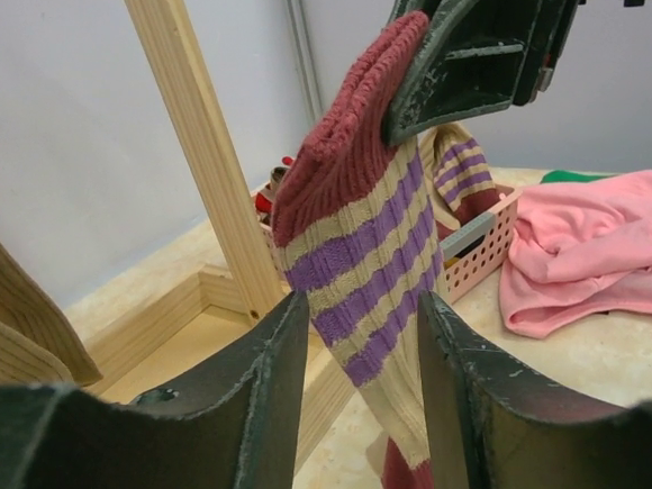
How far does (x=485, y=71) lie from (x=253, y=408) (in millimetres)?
166

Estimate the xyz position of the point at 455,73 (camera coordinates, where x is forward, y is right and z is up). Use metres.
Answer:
(0.176, 0.048, 0.063)

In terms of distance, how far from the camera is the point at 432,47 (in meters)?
0.148

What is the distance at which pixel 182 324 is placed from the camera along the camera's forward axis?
53.3 centimetres

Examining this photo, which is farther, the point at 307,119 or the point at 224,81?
the point at 307,119

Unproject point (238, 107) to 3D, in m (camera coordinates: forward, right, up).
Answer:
(0.852, -0.149, 0.237)

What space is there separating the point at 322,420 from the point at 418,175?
255 mm

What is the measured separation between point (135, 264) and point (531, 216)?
1.748 feet

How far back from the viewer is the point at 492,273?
1.680 feet

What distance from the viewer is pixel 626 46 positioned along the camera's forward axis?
639 millimetres

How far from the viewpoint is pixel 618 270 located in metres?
0.422

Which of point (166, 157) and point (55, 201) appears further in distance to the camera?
point (166, 157)

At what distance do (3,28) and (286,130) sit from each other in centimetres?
47.9

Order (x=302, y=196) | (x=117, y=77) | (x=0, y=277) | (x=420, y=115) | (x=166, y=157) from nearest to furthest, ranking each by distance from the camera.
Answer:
1. (x=302, y=196)
2. (x=420, y=115)
3. (x=0, y=277)
4. (x=117, y=77)
5. (x=166, y=157)

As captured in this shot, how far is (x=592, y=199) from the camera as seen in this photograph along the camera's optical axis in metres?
0.507

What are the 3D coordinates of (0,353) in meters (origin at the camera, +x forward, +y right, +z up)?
(0.232, -0.149, -0.050)

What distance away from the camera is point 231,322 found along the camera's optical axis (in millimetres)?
528

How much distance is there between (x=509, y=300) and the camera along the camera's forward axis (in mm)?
452

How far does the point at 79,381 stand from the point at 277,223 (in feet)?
0.769

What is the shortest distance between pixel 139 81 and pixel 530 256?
1.883 ft

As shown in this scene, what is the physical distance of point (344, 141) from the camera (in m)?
0.124

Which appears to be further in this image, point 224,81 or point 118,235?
point 224,81

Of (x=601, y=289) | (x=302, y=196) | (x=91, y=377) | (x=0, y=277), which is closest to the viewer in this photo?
(x=302, y=196)
